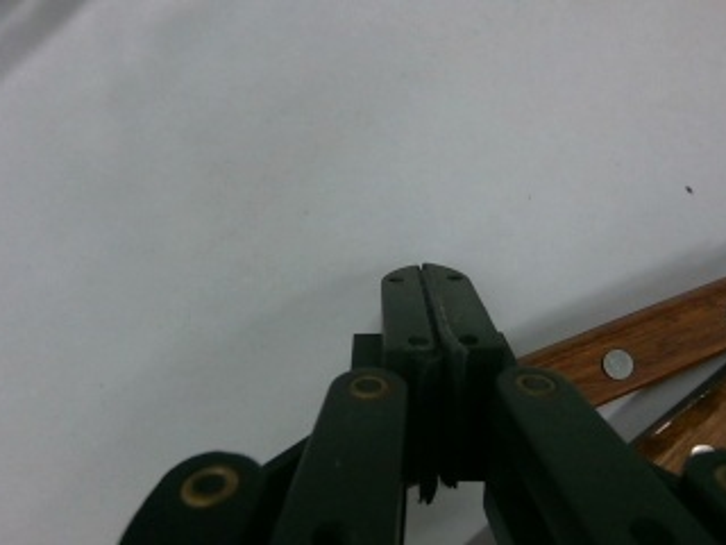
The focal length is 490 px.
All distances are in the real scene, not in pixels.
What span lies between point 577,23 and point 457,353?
93 mm

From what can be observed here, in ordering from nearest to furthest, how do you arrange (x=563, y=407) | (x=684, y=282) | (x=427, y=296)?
(x=563, y=407) → (x=427, y=296) → (x=684, y=282)

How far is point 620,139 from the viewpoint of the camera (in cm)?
11.4

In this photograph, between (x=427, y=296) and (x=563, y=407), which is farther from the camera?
(x=427, y=296)

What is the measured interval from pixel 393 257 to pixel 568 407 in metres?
0.059

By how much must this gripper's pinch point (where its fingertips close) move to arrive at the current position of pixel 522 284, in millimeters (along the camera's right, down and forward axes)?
(23, -5, -2)

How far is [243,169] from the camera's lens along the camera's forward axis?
0.384ft

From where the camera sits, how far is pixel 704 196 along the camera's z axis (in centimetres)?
11.1

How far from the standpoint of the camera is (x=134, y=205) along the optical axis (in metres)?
0.117

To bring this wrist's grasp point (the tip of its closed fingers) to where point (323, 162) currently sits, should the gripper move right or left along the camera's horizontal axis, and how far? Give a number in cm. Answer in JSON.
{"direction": "left", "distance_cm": 2.3}

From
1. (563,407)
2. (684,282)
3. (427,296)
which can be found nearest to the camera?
(563,407)

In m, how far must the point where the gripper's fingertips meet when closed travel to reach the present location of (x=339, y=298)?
0.019

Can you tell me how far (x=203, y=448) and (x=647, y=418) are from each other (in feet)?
0.329

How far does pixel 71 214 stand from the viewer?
4.63 inches

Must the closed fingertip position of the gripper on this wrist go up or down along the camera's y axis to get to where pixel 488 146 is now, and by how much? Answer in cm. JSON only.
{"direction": "up", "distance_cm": 3.7}

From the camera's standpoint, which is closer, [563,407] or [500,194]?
[563,407]

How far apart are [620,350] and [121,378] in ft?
0.361

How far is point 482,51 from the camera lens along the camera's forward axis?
0.117 m

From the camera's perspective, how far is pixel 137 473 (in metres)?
0.112

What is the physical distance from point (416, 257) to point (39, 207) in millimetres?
89

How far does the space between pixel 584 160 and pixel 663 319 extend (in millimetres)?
40

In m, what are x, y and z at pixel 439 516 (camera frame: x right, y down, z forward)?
(0.016, 0.052, 0.104)

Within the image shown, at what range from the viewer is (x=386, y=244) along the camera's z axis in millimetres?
114

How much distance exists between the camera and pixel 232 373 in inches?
4.43

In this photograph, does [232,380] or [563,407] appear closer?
[563,407]

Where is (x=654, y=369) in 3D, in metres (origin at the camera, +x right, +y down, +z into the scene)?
(0.062, 0.020, 0.101)

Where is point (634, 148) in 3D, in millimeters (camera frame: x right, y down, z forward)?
(64, -29, 113)
